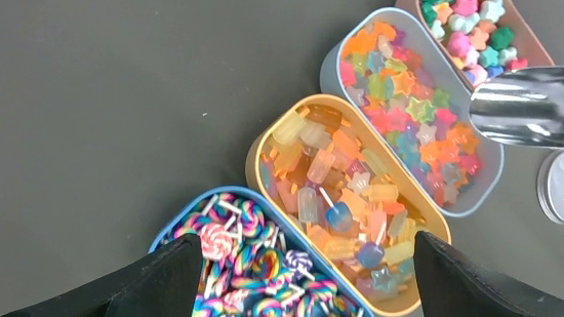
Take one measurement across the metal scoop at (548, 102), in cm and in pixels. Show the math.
Actual size ≈ 5.8 cm
Edges: (548, 67), (548, 147)
Apparent size = 147 − 67 = 80 px
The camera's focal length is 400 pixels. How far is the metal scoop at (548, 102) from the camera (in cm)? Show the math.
Distance from the camera = focal length × actual size ÷ apparent size = 400 × 5.8 ÷ 80 = 29.0 cm
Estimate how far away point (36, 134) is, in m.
0.273
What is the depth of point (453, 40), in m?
0.378
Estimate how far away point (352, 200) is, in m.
0.342
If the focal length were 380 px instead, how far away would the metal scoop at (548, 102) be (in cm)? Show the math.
Distance from the camera = focal length × actual size ÷ apparent size = 380 × 5.8 ÷ 80 = 27.6 cm
